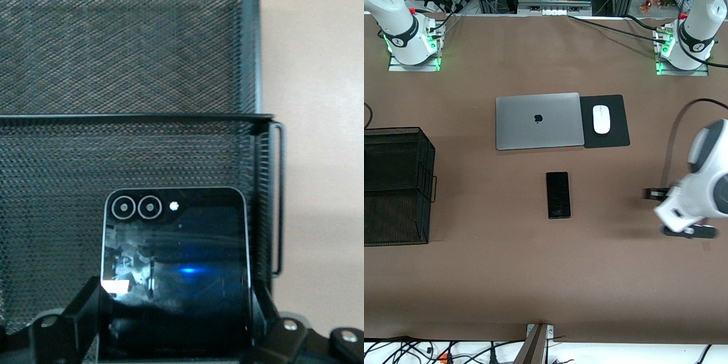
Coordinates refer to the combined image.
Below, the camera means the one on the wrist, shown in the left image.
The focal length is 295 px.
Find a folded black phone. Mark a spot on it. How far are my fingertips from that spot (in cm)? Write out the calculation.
Where the fingertips would meet: pixel (179, 290), depth ≈ 16.4 cm
Folded black phone: pixel (174, 265), depth ≈ 14.6 cm
Forward = object depth - fingertip depth = 14.6 - 16.4 = -1.8 cm
Right of the fingertips ≈ -0.1 cm
Down from the fingertips ≈ -1.9 cm
Straight-line distance = sqrt(forward^2 + right^2 + down^2) = sqrt((-1.8)^2 + (-0.1)^2 + (-1.9)^2) = 2.6 cm
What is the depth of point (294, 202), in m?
0.296
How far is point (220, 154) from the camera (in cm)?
29.2
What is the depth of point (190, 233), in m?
0.149
